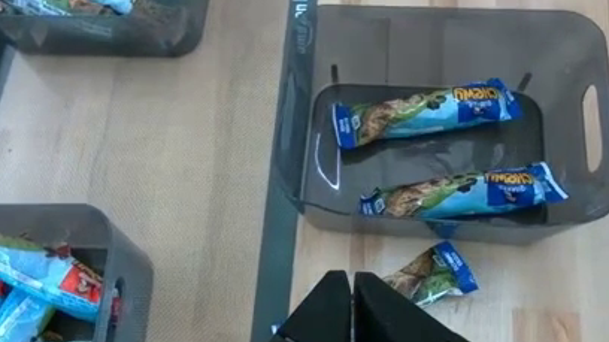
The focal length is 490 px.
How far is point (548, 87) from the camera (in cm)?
34.5
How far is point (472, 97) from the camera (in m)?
0.340
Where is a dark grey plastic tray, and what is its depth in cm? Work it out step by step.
Location: (393, 51)
Edges: (447, 237), (452, 10)
Apparent size = sqrt((452 - 447)^2 + (237 - 10)^2) = 227 px
True size ≈ 14.7 cm
Depth = focal length * true size / apparent size = 490 * 14.7 / 227 = 31.7 cm
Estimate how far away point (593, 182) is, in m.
0.285
